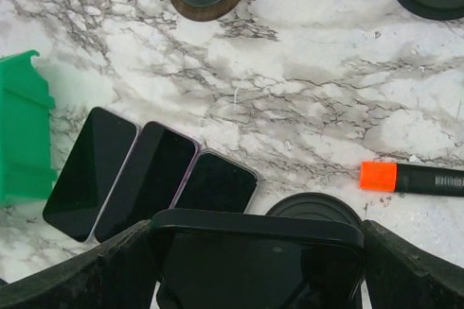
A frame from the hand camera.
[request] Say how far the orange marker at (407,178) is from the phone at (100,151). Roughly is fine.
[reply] The straight-line distance between the orange marker at (407,178) and the phone at (100,151) is 13 in.
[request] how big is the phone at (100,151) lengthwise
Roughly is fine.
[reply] At full length, the phone at (100,151) measures close to 6 in.
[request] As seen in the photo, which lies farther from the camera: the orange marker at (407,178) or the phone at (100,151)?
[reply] Of the orange marker at (407,178) and the phone at (100,151), the more distant from the viewpoint is the phone.
